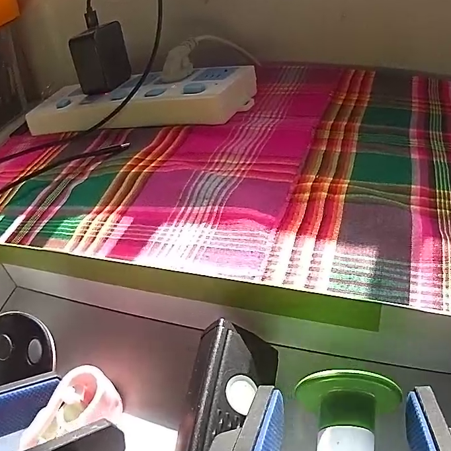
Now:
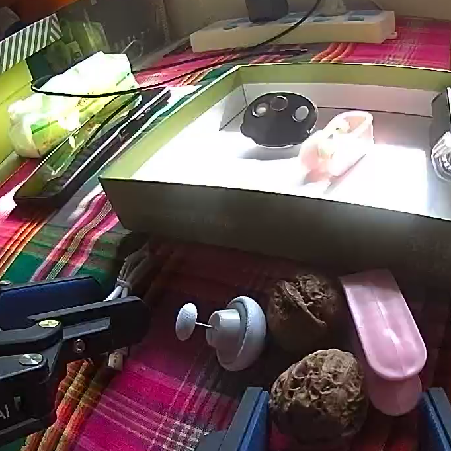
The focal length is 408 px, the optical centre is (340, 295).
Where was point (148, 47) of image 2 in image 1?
[0, 121]
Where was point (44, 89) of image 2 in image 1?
out of view
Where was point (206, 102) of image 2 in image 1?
out of view
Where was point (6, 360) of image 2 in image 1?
on the gripper
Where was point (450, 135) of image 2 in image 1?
out of view
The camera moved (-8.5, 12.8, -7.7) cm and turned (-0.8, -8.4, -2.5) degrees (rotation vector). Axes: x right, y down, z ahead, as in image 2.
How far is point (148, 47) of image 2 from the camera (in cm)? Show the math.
Same point in image 1: (0, 121)
Lens distortion: too large to triangulate
Depth ≈ 49.2 cm
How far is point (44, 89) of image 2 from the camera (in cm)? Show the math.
Same point in image 1: out of view, so can't triangulate
Depth ≈ 29.0 cm
